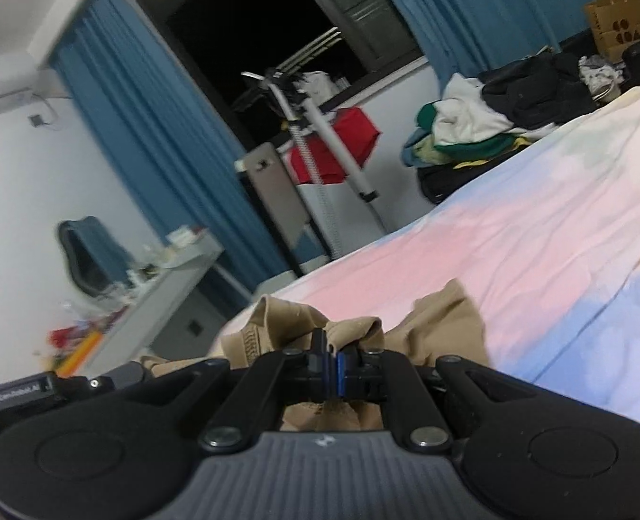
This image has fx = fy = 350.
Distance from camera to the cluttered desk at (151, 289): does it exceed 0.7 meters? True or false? True.
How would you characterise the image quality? The image is somewhat soft and grainy, and the view is tilted.
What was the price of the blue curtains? The photo cannot tell.
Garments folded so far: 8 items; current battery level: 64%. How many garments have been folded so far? A total of 8 items have been folded so far.
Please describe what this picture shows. The picture shows a tilted view of a bedroom in which a black gripper is positioned before a tan cloth at the edge of a pastel-coloured bed, with a pile of clothes, blue curtains and a white desk with a mirror in the background.
